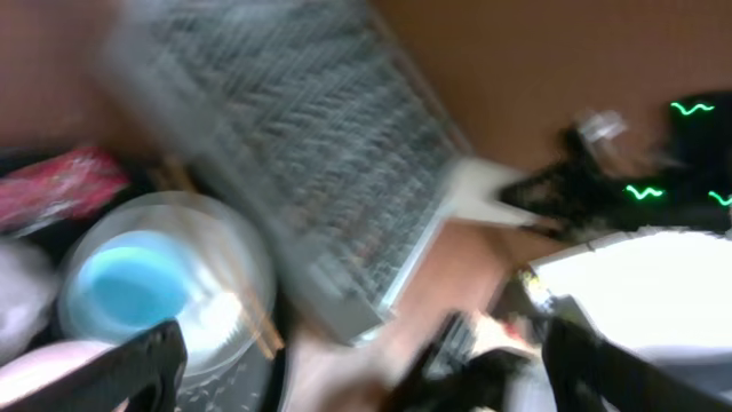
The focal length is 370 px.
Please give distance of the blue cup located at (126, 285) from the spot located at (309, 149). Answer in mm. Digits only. 324
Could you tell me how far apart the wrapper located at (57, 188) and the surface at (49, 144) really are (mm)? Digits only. 61
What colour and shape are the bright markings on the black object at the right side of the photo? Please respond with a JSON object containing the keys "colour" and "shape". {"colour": "green", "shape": "wavy line"}
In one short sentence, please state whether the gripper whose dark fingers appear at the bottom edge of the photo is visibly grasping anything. The gripper is not visibly grasping anything between its fingers.
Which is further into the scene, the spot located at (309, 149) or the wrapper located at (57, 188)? spot located at (309, 149)
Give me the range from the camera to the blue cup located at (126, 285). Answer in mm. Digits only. 346
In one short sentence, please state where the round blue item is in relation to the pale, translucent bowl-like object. The round blue item is inside the pale, translucent bowl-like object.
